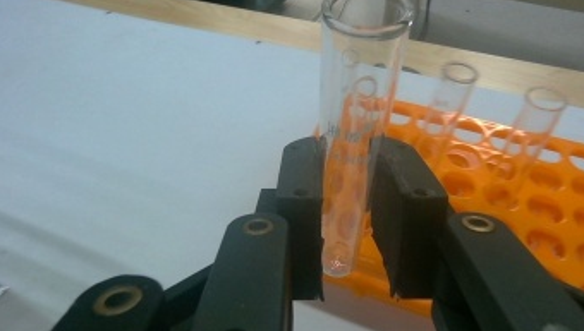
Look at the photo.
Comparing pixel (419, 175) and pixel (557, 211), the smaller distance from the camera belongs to pixel (419, 175).
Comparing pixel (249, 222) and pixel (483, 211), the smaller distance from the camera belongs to pixel (249, 222).
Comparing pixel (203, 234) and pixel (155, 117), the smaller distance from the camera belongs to pixel (203, 234).
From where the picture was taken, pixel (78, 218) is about 25 cm away.
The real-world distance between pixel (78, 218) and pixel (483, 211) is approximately 25 cm.
